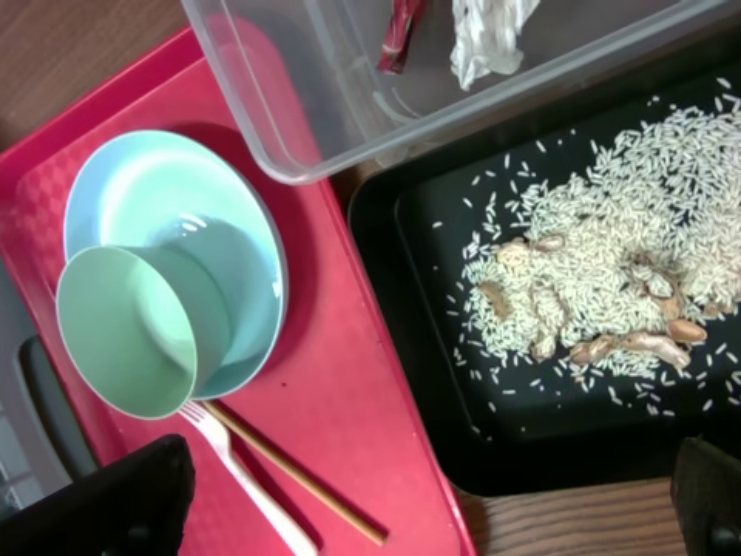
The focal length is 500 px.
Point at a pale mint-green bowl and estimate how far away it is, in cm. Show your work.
Location: (139, 301)
Opposite edges: (60, 332), (229, 332)
Size in the image = 229 - 60 = 169 px
True size ≈ 11.5 cm
Depth = focal length × true size / size in the image = 500 × 11.5 / 169 = 34.0 cm
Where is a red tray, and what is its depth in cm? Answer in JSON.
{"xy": [324, 400], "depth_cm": 33.9}
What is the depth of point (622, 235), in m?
0.26
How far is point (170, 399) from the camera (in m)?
0.34
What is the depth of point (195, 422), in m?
0.38
